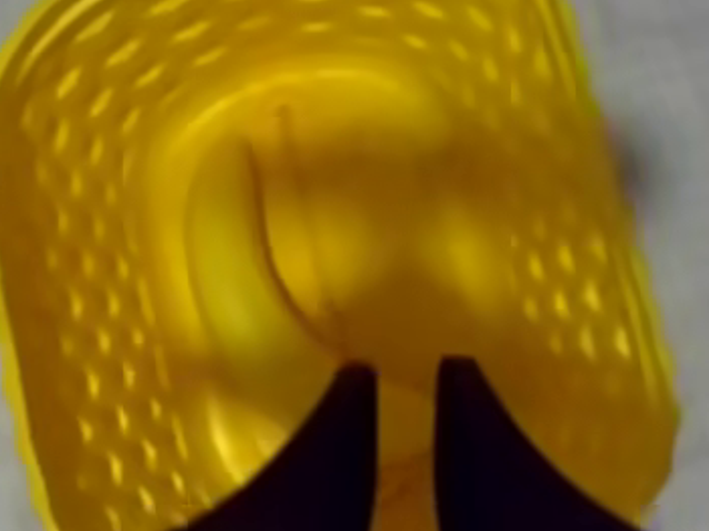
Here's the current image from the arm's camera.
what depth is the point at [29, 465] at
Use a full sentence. In camera coordinates, the point at [29, 465] has a depth of 19.6 centimetres.
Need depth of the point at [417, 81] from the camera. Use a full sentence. The range from the camera to the point at [417, 81] is 30.5 centimetres.
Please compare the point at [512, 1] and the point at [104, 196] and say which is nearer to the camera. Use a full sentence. In the comparison between the point at [512, 1] and the point at [104, 196], the closer to the camera is the point at [512, 1].
